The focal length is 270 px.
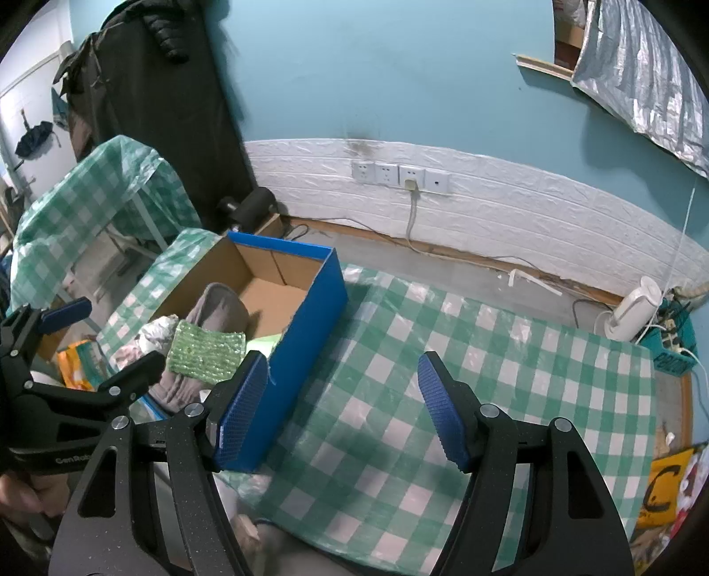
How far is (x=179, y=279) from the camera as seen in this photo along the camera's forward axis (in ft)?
1.854

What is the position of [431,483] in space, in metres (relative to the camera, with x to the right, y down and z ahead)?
(0.107, 0.236, 0.254)

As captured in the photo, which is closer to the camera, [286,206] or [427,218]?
[427,218]

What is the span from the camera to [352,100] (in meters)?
0.700

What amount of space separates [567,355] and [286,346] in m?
0.414

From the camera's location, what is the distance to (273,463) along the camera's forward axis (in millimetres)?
282

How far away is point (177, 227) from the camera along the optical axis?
687mm

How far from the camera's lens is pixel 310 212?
115.4 centimetres

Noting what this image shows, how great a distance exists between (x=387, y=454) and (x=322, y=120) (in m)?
0.926

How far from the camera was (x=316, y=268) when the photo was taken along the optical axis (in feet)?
1.339

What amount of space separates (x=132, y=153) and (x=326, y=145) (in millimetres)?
634

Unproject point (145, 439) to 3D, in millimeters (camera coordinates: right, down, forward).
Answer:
(-65, 51, 62)

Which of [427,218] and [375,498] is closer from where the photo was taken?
[375,498]

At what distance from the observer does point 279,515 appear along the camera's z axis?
0.761 feet

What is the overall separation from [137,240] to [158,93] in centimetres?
73.0

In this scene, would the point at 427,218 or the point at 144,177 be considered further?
the point at 427,218

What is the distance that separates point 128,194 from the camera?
1.662ft
